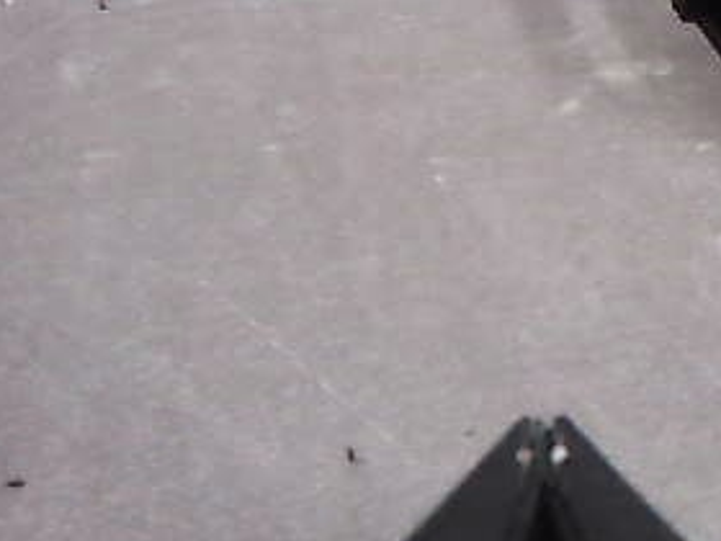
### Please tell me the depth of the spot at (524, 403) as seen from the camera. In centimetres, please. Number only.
28.6

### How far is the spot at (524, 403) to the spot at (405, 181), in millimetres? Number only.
102

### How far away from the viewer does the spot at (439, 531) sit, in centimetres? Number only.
10.2

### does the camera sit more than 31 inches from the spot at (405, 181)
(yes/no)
No.

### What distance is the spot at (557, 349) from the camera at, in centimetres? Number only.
30.1

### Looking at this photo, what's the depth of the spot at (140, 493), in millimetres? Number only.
270

